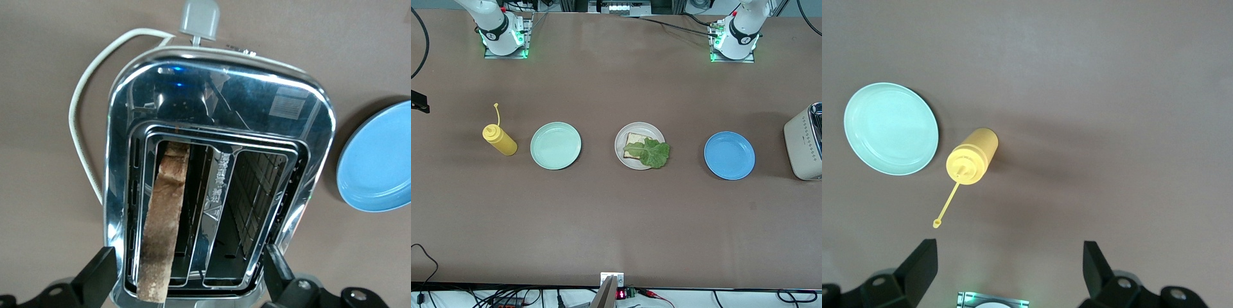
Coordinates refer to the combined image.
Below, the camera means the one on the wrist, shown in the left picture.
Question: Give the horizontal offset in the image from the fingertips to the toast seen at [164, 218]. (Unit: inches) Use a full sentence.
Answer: Taken left-right from the claw, the toast seen at [164, 218] is located 0.5 inches to the left.

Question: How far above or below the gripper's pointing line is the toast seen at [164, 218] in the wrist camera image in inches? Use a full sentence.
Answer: Viewed through the wrist-mounted camera, the toast seen at [164, 218] is displaced vertically from the gripper's boresight by 1.2 inches up.

